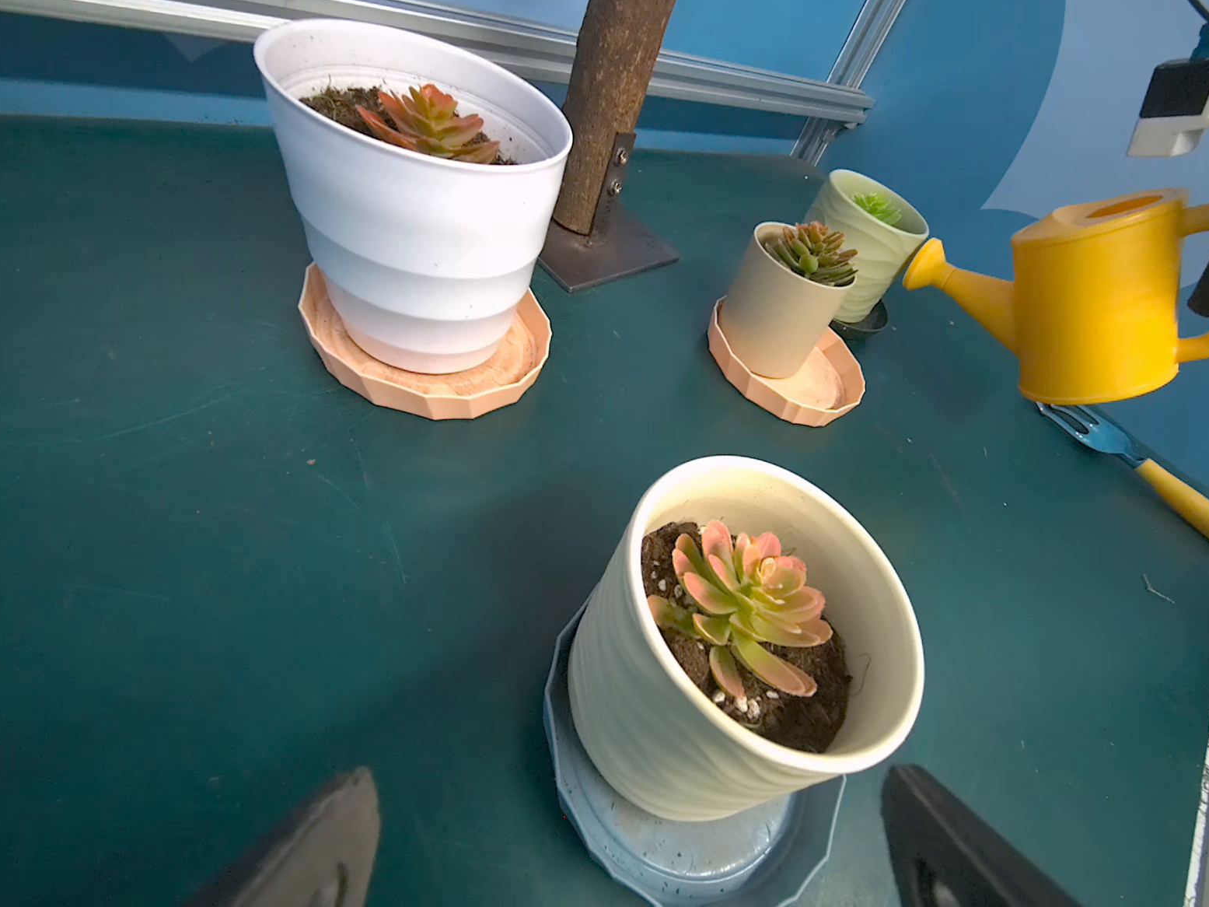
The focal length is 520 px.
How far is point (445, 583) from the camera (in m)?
0.229
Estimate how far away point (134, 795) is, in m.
0.161
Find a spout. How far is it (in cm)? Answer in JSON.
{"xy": [986, 295], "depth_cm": 43.0}
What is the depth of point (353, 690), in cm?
19.5
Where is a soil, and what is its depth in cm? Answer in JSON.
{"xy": [799, 723], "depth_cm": 17.2}
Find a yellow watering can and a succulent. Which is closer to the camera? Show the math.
Yellow watering can: at (1084, 312), depth ≈ 36.6 cm
Succulent: at (747, 587), depth ≈ 17.4 cm
Compare the depths: 17.4 < 36.6
Answer: succulent
